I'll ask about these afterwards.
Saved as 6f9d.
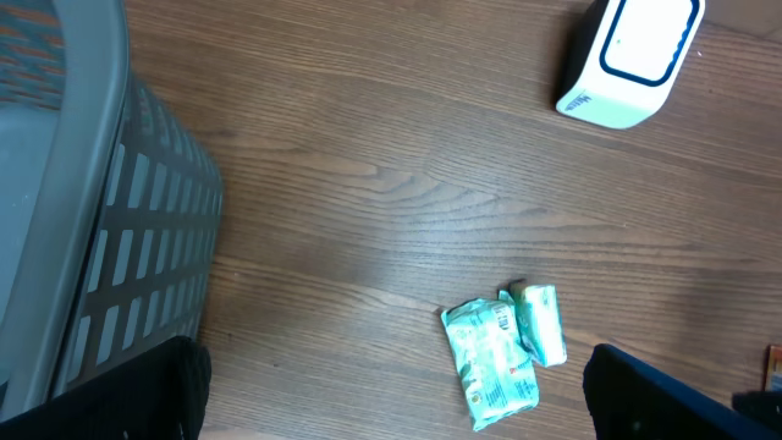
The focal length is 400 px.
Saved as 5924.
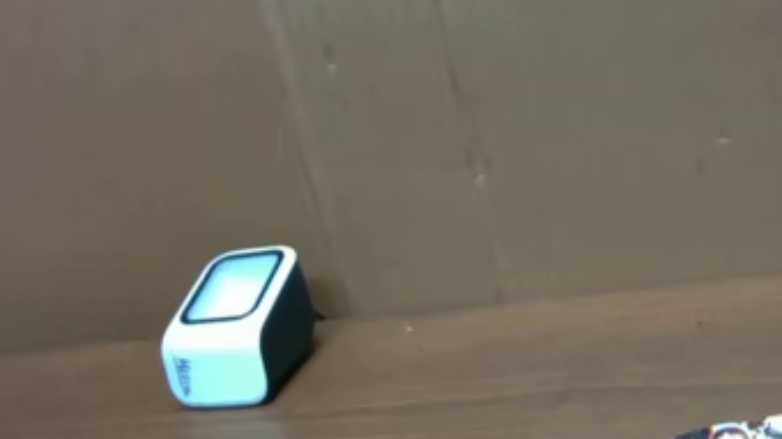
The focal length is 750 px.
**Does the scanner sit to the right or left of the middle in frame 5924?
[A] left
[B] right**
[A] left

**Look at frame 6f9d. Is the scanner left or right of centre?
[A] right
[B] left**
[A] right

